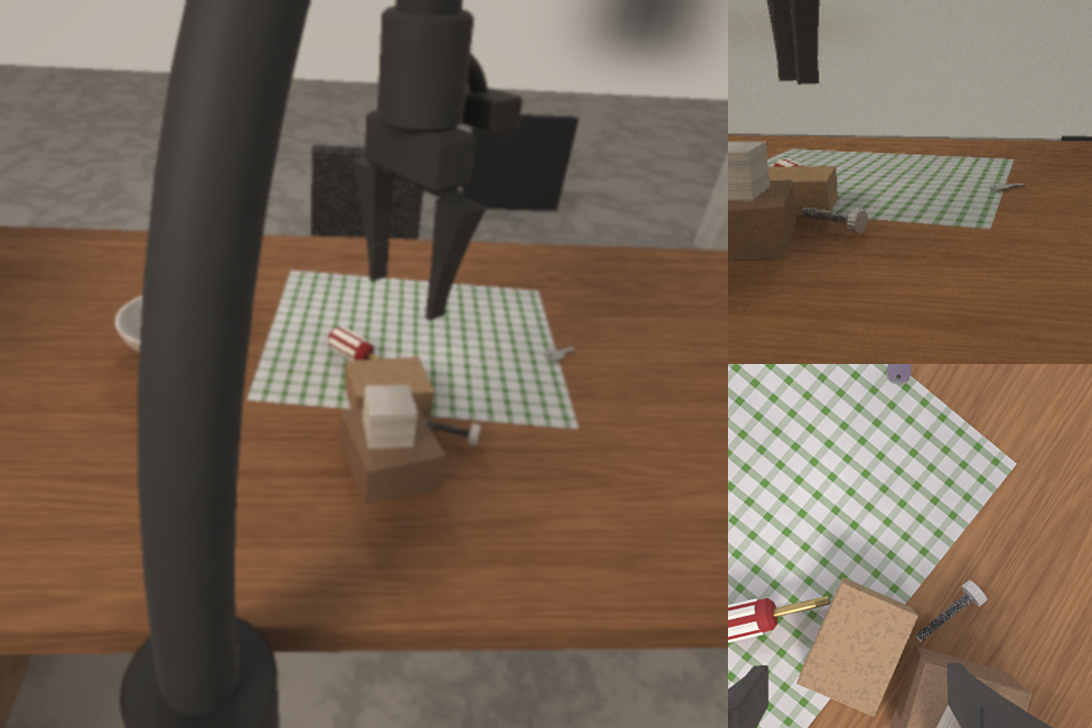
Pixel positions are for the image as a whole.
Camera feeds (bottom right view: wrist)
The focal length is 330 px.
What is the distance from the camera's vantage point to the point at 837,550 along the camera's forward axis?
24.4cm

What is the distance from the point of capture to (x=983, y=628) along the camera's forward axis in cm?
26.6

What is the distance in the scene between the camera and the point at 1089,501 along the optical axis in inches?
11.08

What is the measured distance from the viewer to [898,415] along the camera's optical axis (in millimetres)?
253

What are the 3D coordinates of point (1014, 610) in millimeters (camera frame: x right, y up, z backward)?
(78, -49, -270)

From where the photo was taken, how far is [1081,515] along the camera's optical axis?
28.0 centimetres

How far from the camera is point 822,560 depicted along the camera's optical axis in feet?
0.795

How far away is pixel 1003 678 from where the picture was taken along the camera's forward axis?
0.814 ft

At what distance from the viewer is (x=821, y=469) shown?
0.793ft

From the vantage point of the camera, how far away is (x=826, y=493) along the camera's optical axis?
24.3 centimetres

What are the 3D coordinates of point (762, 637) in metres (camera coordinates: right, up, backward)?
(-0.110, -0.068, -0.234)
